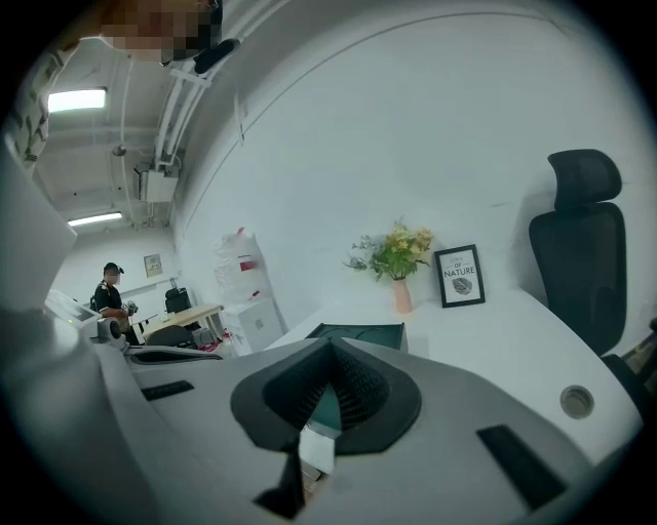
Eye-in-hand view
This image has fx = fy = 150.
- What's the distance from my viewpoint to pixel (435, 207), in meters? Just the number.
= 0.485
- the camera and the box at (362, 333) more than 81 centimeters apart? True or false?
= false
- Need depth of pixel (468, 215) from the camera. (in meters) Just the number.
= 0.428
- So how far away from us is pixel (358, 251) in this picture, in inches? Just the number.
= 23.4
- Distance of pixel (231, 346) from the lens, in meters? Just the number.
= 1.188
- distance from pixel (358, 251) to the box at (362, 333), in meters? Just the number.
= 0.319
